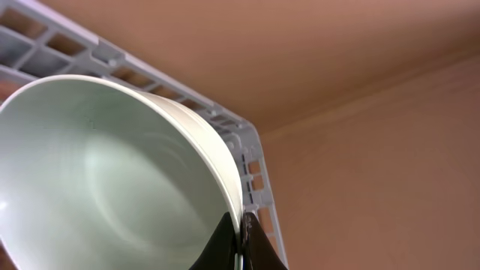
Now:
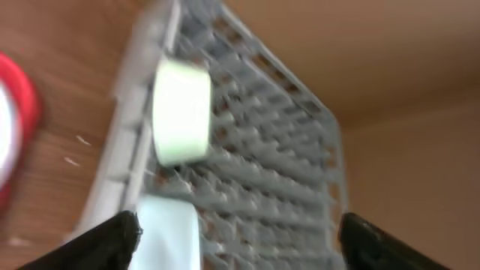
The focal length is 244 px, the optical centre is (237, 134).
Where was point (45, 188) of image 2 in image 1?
out of view
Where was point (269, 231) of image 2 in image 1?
out of view
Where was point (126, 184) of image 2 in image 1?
out of view
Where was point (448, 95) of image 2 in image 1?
[363, 88]
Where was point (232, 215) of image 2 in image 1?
out of view
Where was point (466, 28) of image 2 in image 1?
[384, 20]
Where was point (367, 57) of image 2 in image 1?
[280, 58]
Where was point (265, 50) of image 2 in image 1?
[134, 63]
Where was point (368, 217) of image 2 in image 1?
[302, 229]
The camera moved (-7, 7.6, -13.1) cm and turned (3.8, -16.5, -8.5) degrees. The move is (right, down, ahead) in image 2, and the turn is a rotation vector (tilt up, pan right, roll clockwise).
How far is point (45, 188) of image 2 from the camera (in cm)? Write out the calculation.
Match in image 1: out of view, so can't triangulate
Depth ~ 23.1 cm
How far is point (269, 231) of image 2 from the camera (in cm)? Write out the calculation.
Match in image 1: out of view, so can't triangulate
Depth ~ 44.9 cm
